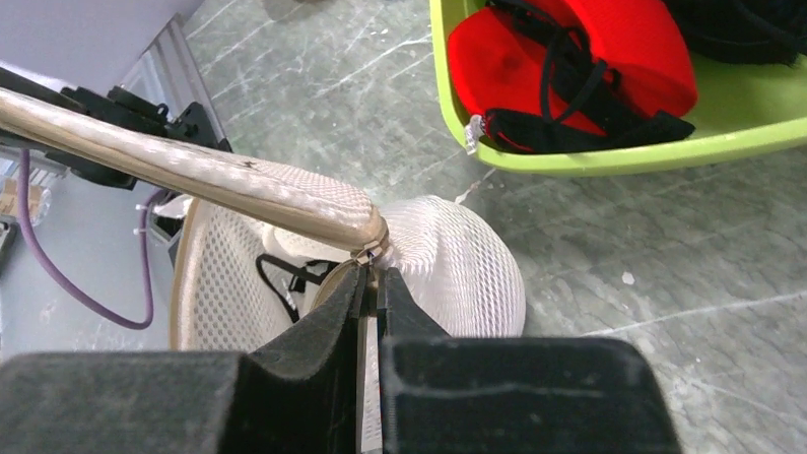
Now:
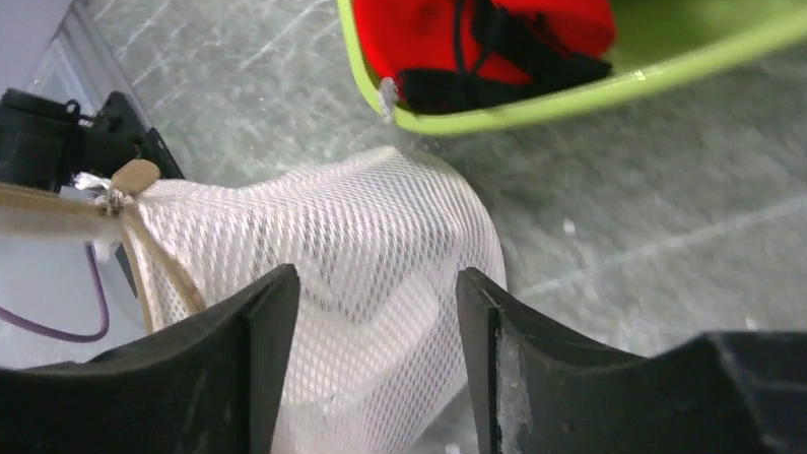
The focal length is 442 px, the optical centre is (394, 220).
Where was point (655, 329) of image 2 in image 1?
[711, 388]
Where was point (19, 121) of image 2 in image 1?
[121, 115]
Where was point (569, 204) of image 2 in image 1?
[630, 257]
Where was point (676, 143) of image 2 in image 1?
[743, 210]
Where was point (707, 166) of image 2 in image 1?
[774, 235]
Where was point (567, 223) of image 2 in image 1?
[627, 275]
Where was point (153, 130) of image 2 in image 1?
[225, 141]
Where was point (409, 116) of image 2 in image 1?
[492, 151]
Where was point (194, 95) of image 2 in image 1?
[269, 114]
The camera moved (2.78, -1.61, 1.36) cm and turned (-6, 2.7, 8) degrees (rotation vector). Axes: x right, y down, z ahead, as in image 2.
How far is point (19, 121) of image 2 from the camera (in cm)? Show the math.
Match in image 1: (121, 115)
Lens distortion: small
With the camera's turn undone = (121, 115) rotated by (6, -2.7, -8) degrees = (67, 104)
Disparity in x = 67 − 19 = 48 px
Pixels from centre = 67 − 394 = -327 px
Depth = (focal length × move right − pixels from centre × move ahead) ÷ disparity = (442 × 2.78 − (-327) × 1.36) ÷ 48 = (1228.76 − (-444.72)) ÷ 48 = 1673.48 ÷ 48 = 34.9 cm
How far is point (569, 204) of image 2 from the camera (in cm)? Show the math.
Match in image 1: (630, 257)
Lens distortion: small
With the camera's turn undone = (630, 257) rotated by (6, -2.7, -8) degrees = (604, 179)
Disparity in x = 604 − 569 = 35 px
Pixels from centre = 604 − 394 = 210 px
Depth = (focal length × move right − pixels from centre × move ahead) ÷ disparity = (442 × 2.78 − 210 × 1.36) ÷ 35 = (1228.76 − 285.6) ÷ 35 = 943.16 ÷ 35 = 26.9 cm
